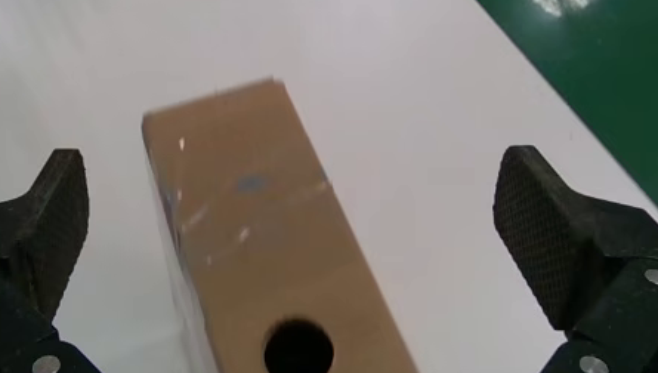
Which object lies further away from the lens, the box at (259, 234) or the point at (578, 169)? the point at (578, 169)
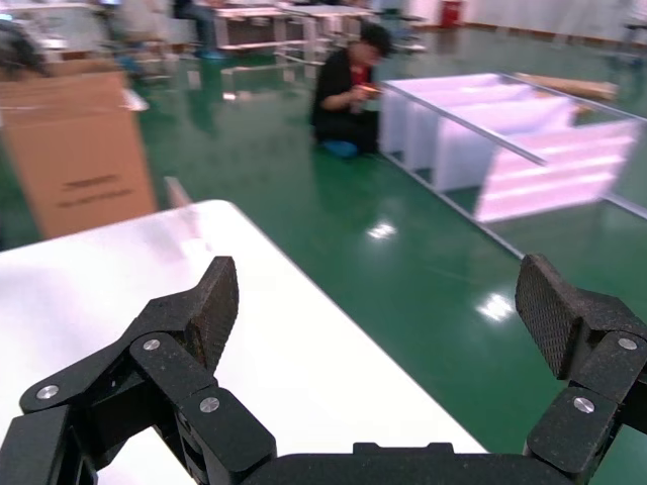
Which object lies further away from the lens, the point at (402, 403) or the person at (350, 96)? the person at (350, 96)
